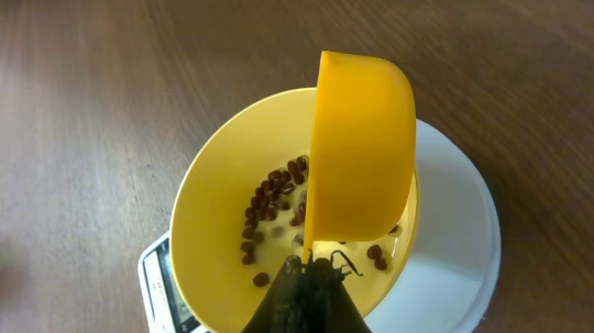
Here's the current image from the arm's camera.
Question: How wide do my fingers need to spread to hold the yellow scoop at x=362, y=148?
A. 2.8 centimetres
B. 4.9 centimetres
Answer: A

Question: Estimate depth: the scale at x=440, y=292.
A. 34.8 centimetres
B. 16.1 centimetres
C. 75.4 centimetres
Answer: B

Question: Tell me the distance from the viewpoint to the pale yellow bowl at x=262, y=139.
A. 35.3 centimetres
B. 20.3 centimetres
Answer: B

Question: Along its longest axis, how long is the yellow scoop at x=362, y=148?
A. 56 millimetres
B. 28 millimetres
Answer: A

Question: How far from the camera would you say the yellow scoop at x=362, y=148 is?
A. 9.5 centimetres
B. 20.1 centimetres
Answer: A

